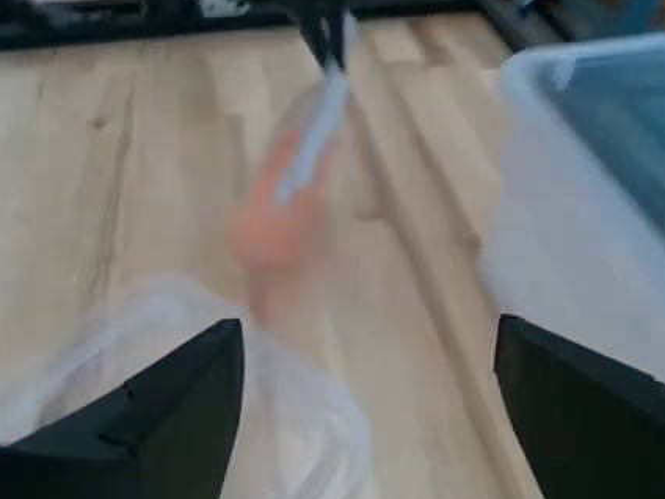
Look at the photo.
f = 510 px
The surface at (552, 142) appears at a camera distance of 24.0 centimeters.
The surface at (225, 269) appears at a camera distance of 35.9 centimeters.
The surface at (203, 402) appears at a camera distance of 7.7 centimeters.
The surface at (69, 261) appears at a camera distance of 36.1 centimeters.
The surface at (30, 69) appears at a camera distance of 52.4 centimeters.
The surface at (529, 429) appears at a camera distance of 9.2 centimeters.
